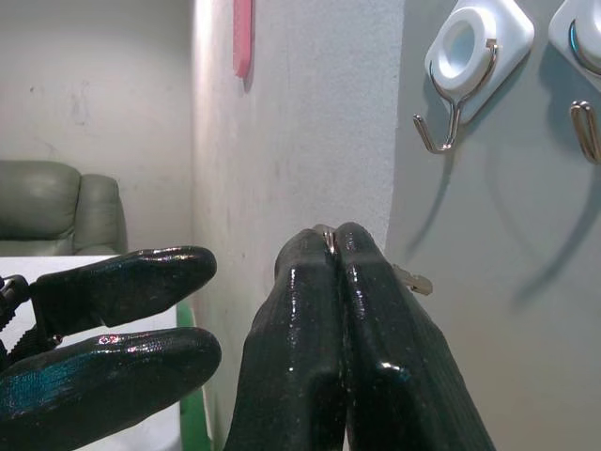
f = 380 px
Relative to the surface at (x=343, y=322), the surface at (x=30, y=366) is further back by 4 cm.
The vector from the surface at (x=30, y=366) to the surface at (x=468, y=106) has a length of 17 cm.
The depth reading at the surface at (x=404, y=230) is 21 cm.
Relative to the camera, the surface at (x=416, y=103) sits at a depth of 18 cm.
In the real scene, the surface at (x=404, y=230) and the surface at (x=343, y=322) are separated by 15 cm, point to point.
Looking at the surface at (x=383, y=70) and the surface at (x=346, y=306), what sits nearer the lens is the surface at (x=346, y=306).
